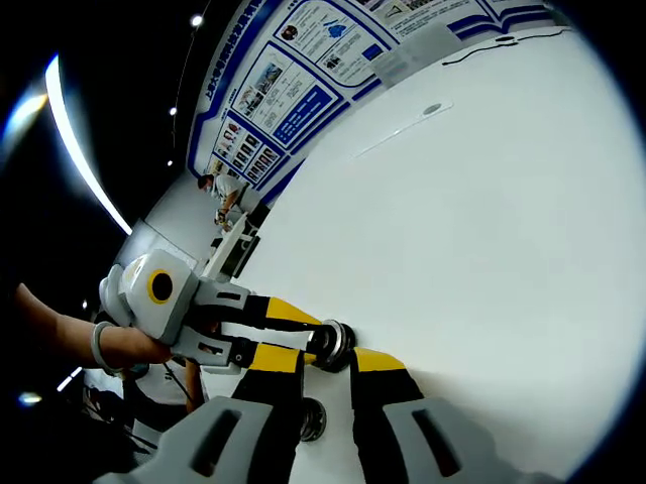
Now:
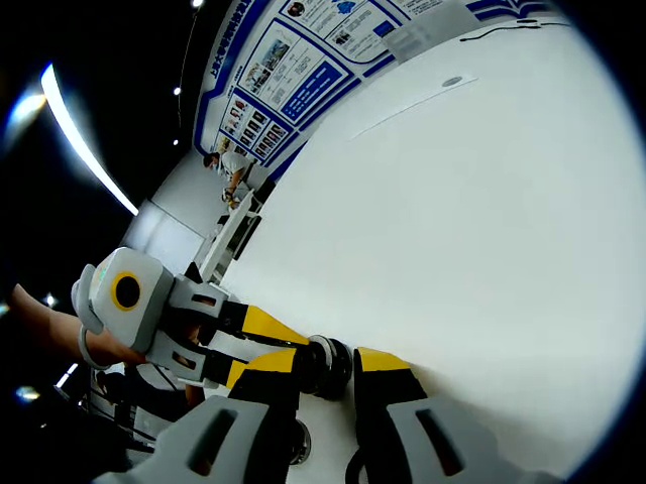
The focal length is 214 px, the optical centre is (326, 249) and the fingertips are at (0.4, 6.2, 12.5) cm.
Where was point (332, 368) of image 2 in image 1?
[343, 346]
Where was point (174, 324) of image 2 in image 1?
[198, 320]
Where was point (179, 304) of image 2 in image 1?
[204, 301]
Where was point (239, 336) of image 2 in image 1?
[260, 326]
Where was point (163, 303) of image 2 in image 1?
[189, 301]
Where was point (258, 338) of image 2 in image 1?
[280, 323]
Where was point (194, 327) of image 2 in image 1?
[217, 322]
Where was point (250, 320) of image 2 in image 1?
[273, 308]
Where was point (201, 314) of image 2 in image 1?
[226, 307]
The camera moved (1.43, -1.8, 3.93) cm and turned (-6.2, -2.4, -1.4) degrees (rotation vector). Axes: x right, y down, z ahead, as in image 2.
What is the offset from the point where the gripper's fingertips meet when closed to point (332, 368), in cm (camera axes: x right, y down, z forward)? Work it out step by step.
Same point in image 1: (343, 346)
Lens distortion: too large to triangulate
Estimated depth: about 11.0 cm
Right of the camera: about 0.3 cm
Down from the camera: about 6.9 cm
Offset = (right, down, depth) - fingertips = (0.3, 6.9, 11.0) - (0.4, 6.2, 12.5) = (-0.1, 0.7, -1.5) cm
Between the fingers? yes
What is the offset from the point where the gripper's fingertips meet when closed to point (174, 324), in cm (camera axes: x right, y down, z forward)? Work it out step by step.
Same point in image 1: (198, 320)
Lens distortion: too large to triangulate
Estimated depth: about 14.1 cm
Right of the camera: about -13.1 cm
Down from the camera: about 6.4 cm
Offset = (right, down, depth) - fingertips = (-13.1, 6.4, 14.1) - (0.4, 6.2, 12.5) = (-13.5, 0.2, 1.6) cm
Between the fingers? no
